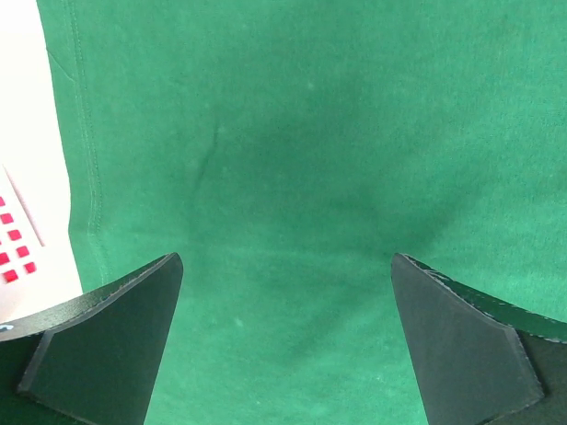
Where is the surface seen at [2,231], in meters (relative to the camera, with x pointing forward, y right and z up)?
(0.204, -0.159, -0.011)

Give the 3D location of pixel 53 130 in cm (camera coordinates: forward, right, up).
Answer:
(20.7, -13.1, 4.7)

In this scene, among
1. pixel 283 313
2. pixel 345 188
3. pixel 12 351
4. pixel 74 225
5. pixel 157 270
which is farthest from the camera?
pixel 74 225

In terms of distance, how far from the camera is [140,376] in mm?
109

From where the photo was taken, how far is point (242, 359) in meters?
0.202

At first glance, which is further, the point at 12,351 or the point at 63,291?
the point at 63,291

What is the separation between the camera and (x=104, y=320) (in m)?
0.090

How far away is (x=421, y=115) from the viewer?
0.468 ft

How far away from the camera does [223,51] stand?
0.534ft

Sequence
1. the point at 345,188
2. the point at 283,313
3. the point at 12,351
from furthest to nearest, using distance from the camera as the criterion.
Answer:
the point at 283,313 → the point at 345,188 → the point at 12,351

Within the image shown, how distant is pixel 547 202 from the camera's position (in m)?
0.135

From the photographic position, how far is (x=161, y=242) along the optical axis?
0.200 metres

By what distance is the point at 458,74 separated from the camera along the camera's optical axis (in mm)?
135

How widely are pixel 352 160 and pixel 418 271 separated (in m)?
0.057

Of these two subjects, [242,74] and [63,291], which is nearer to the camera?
[242,74]

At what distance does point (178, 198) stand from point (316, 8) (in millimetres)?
110

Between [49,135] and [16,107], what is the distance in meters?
0.027

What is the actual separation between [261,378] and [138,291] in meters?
0.120

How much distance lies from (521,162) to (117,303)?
14.7 centimetres

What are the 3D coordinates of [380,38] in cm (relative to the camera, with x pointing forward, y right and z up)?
(14.1, 3.8, 6.8)

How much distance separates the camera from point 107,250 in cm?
21.4

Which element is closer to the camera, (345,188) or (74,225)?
(345,188)

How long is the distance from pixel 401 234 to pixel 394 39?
0.259ft
